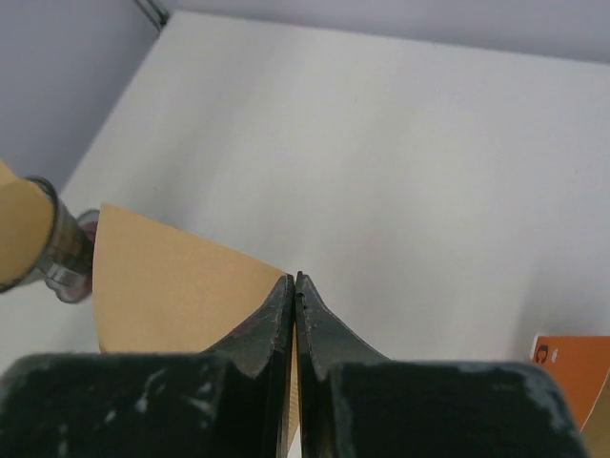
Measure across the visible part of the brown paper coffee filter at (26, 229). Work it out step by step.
True span ~ 7.5 cm
Edge pixels: (26, 181), (26, 273)
Span in pixels = 273 - 181 = 92 px
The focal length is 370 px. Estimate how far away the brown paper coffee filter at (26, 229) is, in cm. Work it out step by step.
Distance from the camera = focal length * true span / span in pixels = 370 * 7.5 / 92 = 30.2 cm
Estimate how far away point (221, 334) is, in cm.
15.9
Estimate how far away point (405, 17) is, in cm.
47.9
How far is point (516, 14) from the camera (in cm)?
40.9
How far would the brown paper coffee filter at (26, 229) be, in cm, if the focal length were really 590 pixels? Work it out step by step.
Distance from the camera = focal length * true span / span in pixels = 590 * 7.5 / 92 = 48.1 cm
